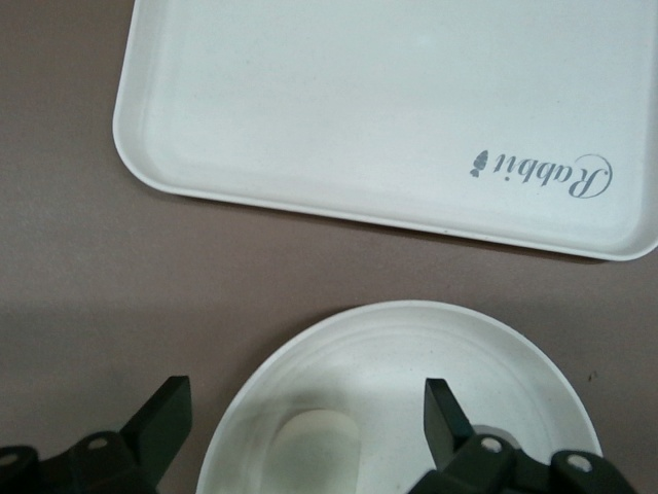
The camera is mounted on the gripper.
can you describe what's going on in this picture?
a white rectangular tray and a round white plate are sitting on a plain brownish surface. the plate has a pale, rounded object on it, and the tray has some grey lettering that appears upside down. two black gripper fingers reach in from the bottom edge.
how far left or right do the fingers have to go to be in line with the point @ (314, 452)
In centimetres, please. Positive means right.
+0.2
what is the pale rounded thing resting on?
a round white plate
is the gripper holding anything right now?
nothing that i can see
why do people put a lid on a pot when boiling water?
it traps the heat so the water boils faster.
